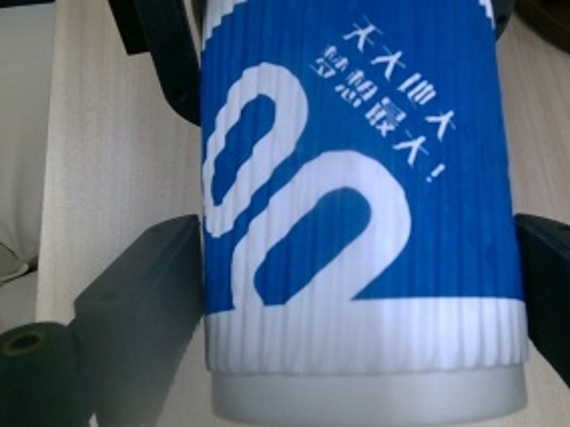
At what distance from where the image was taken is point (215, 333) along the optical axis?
0.076 metres

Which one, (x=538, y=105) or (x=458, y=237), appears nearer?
(x=458, y=237)

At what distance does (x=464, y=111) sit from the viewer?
0.226 ft

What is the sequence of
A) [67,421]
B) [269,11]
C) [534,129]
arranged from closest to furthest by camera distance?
1. [67,421]
2. [269,11]
3. [534,129]

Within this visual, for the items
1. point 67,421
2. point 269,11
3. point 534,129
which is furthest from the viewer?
point 534,129

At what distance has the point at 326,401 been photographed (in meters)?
0.064

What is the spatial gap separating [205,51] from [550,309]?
0.261ft

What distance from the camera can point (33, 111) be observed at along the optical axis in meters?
0.304

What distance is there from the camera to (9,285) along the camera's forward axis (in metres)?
0.296

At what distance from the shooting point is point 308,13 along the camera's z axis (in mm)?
71

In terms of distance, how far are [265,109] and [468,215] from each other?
37 millimetres

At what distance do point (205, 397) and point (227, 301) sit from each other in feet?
0.355

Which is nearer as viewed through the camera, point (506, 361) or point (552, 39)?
point (506, 361)

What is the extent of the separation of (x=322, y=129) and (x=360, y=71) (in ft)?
0.037

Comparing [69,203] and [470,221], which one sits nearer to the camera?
[470,221]

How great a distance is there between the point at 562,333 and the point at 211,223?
6.4cm

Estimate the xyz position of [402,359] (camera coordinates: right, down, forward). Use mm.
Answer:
(17, 21, 63)

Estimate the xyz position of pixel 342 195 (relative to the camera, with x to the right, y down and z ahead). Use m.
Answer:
(0.009, -0.003, 0.066)

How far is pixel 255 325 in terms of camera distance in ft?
0.229

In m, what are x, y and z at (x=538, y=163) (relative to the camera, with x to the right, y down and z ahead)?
(0.107, -0.021, 0.177)

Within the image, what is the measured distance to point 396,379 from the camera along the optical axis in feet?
0.205

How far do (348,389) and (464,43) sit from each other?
0.059m

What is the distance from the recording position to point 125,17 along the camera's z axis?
9.3 centimetres
